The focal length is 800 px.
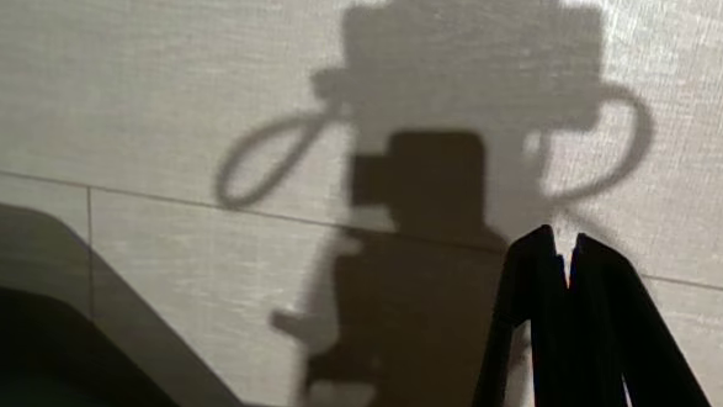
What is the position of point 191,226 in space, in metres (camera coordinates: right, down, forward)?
(-0.091, 0.014, 0.460)

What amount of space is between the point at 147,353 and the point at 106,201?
0.307 feet

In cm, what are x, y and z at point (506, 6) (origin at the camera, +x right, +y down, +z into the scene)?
(7.2, -9.6, 39.4)

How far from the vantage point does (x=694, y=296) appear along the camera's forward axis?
0.421m

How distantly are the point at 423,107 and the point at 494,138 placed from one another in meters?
0.040

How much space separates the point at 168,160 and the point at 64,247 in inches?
3.25

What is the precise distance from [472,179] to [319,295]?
0.364ft

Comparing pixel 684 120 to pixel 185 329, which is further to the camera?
pixel 185 329

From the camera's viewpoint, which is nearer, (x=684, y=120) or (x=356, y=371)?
(x=684, y=120)

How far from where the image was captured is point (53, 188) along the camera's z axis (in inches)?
18.33

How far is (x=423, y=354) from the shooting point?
461 millimetres

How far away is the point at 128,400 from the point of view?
504 mm

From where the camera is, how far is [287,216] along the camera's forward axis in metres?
0.448

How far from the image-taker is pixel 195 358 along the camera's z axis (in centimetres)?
48.6

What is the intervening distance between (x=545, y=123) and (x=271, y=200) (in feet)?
0.500

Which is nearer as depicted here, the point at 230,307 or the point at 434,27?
the point at 434,27

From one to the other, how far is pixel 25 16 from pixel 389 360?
0.258m

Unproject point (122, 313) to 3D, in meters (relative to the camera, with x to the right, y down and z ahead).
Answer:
(-0.135, 0.065, 0.484)

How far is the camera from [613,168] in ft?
1.338

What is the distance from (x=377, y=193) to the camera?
43.6 cm

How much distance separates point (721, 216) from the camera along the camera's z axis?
40.5cm
